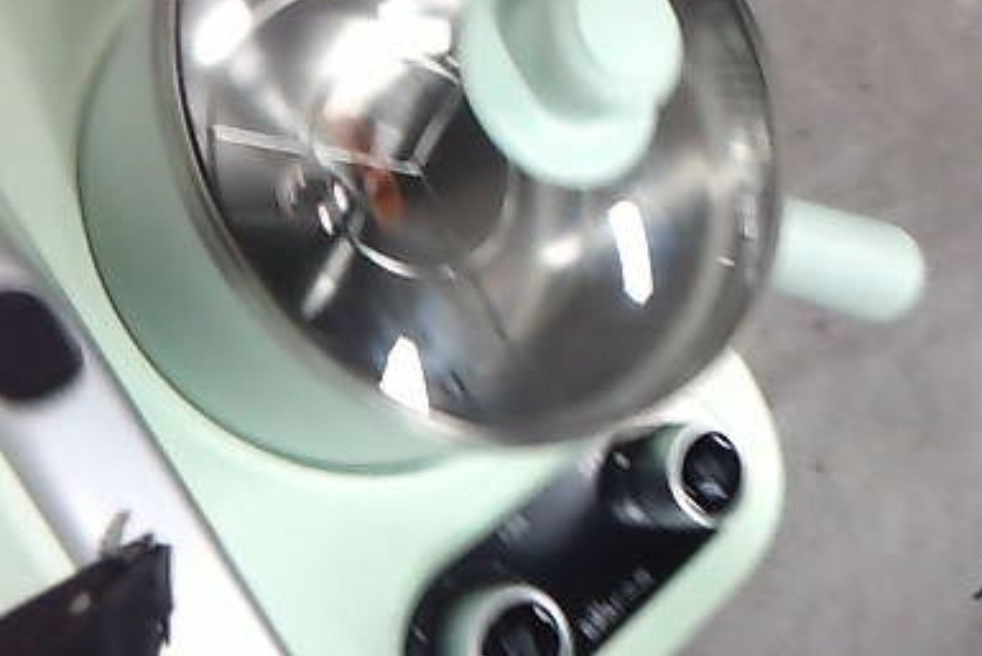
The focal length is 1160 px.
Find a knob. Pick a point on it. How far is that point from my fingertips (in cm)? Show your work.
Where the fingertips would meet: at (599, 568), depth ≈ 12.3 cm
Knob: at (669, 478), depth ≈ 35.3 cm
Forward = object depth − fingertip depth = 35.3 − 12.3 = 23.0 cm
Right of the fingertips ≈ 2.3 cm
Down from the fingertips ≈ 2.8 cm
Straight-line distance = √(forward² + right² + down²) = √(23.0² + 2.3² + 2.8²) = 23.3 cm
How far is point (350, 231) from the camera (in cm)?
24.3
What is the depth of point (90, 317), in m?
0.285
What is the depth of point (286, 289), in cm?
22.7
